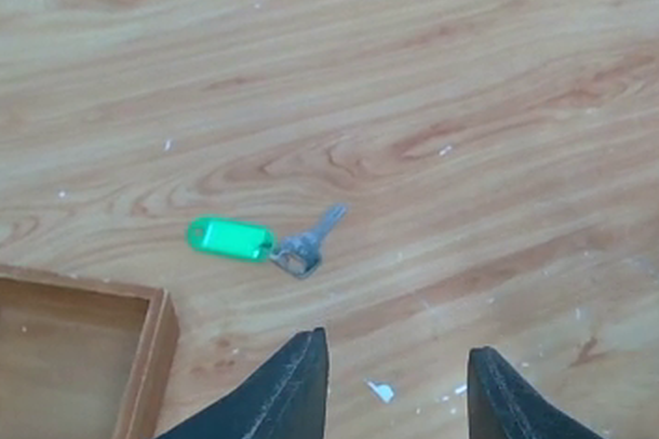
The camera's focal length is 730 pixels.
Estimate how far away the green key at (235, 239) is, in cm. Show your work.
Real span ≈ 4.8 cm
Edges: (186, 230), (272, 246)
Span in pixels = √((272 − 186)² + (246 − 230)²) = 87 px
Depth = focal length × real span / span in pixels = 730 × 4.8 / 87 = 40.3 cm
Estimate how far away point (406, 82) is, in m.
0.47
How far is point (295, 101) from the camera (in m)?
0.45
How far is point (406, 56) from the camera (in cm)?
48.1
